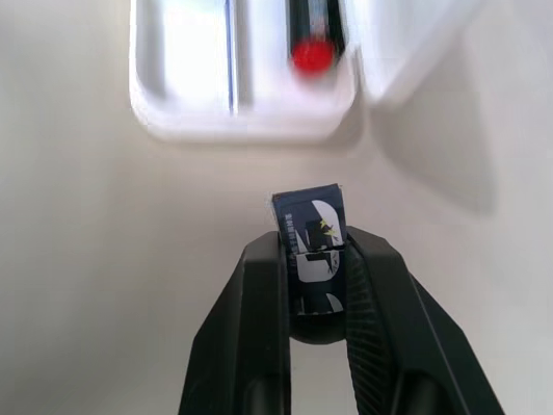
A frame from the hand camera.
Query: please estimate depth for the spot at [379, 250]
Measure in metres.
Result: 0.080 m
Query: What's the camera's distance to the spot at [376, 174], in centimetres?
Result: 16.2 cm
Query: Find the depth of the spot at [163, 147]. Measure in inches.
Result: 5.7 in
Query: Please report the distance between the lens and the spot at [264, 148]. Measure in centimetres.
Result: 15.5 cm
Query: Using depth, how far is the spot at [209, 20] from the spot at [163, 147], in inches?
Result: 2.2 in
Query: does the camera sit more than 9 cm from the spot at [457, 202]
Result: yes
